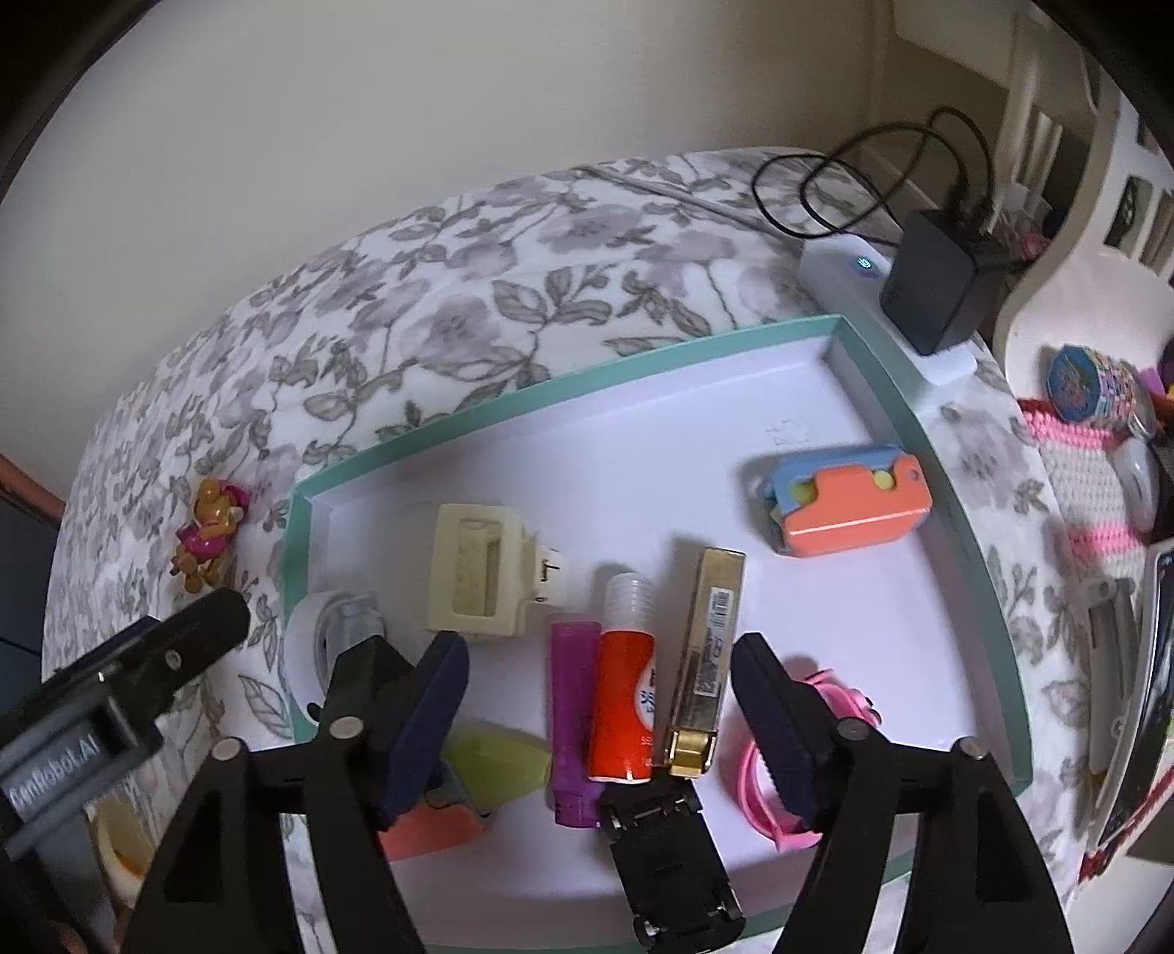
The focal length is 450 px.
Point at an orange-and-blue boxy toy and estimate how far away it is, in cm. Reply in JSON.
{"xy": [844, 507], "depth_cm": 15.5}
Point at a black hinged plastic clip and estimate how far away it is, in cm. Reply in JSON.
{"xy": [676, 867], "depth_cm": 11.4}
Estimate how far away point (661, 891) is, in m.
0.109
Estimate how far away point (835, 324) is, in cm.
18.4
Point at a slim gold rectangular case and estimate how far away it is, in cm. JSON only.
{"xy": [705, 661], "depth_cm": 14.4}
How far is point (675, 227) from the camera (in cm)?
26.3
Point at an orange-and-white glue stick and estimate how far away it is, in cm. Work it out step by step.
Location: (624, 683)
Edges: (598, 675), (651, 679)
Apparent size = √((651 - 598)² + (679 - 675)²) = 53 px
Real size ≈ 1.8 cm
Depth = focal length · real size / apparent size = 450 · 1.8 / 53 = 15.3 cm
